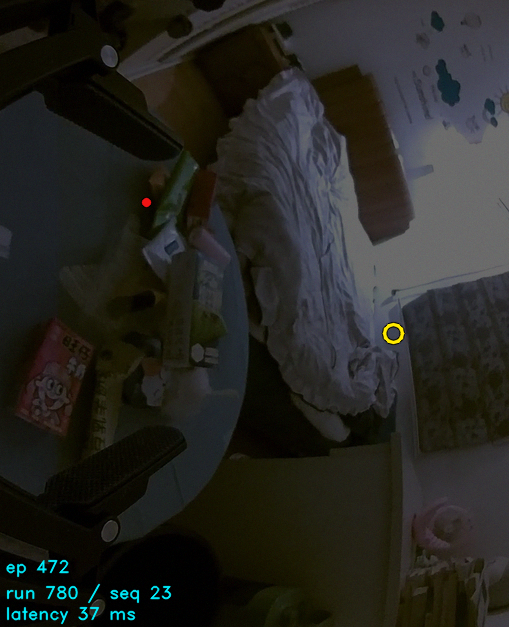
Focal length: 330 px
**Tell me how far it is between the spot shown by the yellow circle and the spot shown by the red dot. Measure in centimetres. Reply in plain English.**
Between the spot shown by the yellow circle and the spot shown by the red dot, the distance is 217.1 centimetres.

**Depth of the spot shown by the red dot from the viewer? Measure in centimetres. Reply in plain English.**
The photo places the spot shown by the red dot at a depth of 40.2 centimetres.

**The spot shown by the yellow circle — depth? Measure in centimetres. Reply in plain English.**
The spot shown by the yellow circle appears at a camera distance of 222.5 centimetres.

